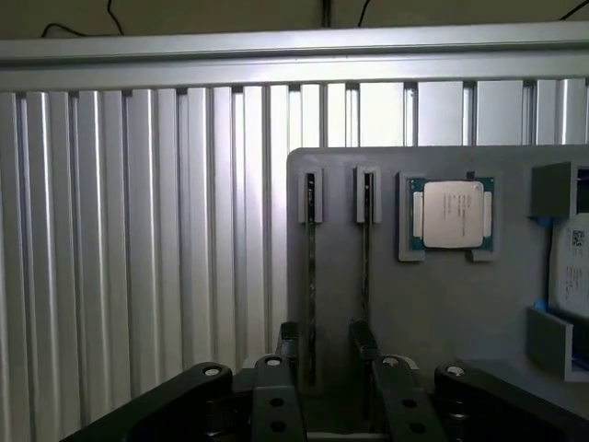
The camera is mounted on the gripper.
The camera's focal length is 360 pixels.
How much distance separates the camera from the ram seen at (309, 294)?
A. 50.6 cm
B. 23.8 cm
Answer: B. 23.8 cm
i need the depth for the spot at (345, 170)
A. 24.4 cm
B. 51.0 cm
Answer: A. 24.4 cm
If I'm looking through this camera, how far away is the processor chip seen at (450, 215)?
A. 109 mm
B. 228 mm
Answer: B. 228 mm
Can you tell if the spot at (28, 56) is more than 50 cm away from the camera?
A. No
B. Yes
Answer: A. No
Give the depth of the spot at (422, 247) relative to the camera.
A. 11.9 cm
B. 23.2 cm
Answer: B. 23.2 cm
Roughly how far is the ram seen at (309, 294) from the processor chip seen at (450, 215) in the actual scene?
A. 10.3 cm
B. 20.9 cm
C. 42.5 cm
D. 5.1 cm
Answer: A. 10.3 cm
